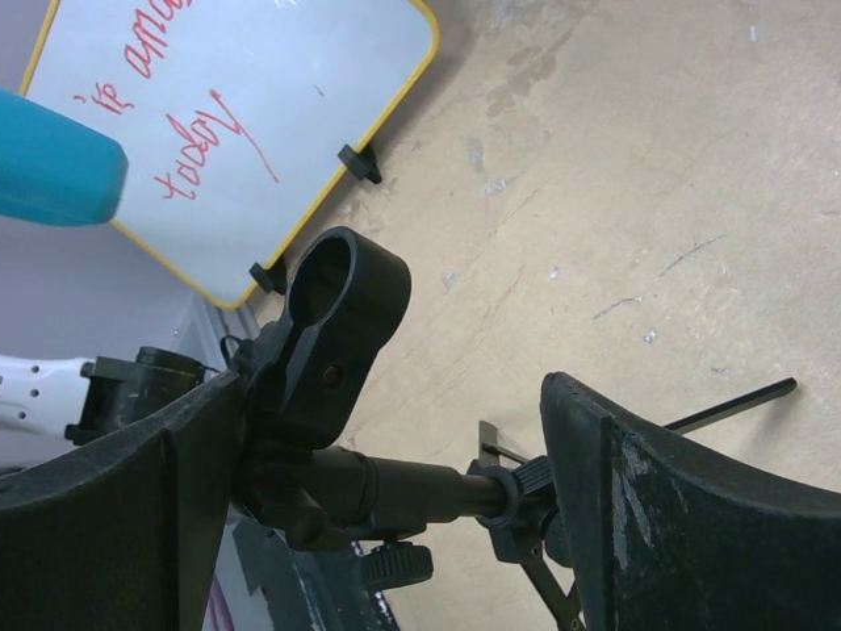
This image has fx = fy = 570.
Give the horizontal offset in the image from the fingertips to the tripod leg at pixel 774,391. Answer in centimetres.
right by 15.4 centimetres
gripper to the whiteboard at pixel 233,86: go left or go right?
left
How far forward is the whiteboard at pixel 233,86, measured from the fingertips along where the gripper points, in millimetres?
373 millimetres
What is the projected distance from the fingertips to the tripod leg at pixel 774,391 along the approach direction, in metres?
0.041 metres
